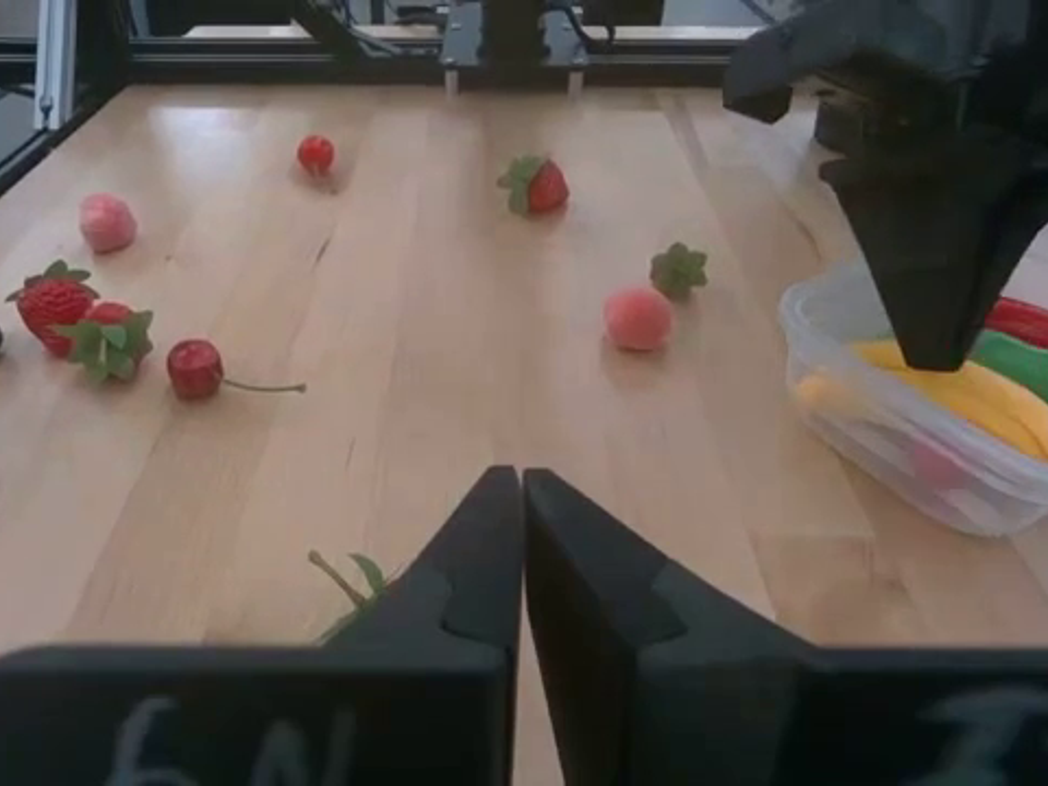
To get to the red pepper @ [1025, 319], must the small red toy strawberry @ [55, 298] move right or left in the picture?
right
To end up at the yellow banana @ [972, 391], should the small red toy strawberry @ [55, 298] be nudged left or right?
right
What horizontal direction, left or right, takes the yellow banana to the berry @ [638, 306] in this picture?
left
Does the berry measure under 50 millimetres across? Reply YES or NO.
YES
